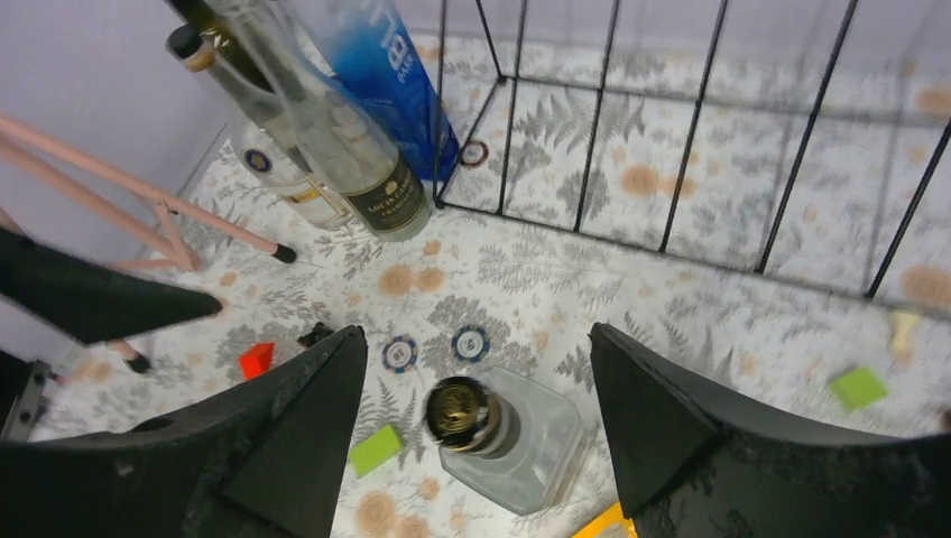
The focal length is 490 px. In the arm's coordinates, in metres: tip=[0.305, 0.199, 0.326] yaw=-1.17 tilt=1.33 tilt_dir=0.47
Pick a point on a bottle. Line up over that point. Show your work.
Bottle: at (348, 150)
Spot straight below the gripper: (579, 445)
Offset right in the image ≈ -0.167 m
Offset up in the image ≈ 0.237 m
Image right, in the arm's axes = (cos(yaw), sin(yaw)) = (cos(-1.17), sin(-1.17)) = (0.390, -0.921)
Image up, in the arm's axes = (-sin(yaw), cos(yaw)) = (0.921, 0.390)
Move = offset right × image right + offset up × image up = -0.167 × (0.390, -0.921) + 0.237 × (0.921, 0.390) = (0.153, 0.246) m
Goal = tip + move = (0.305, 0.199) + (0.153, 0.246) = (0.458, 0.445) m
Distance to move = √(0.153² + 0.246²) = 0.290 m
Lined up to begin with (within 0.02 m)? 0.290 ≥ 0.02, so no
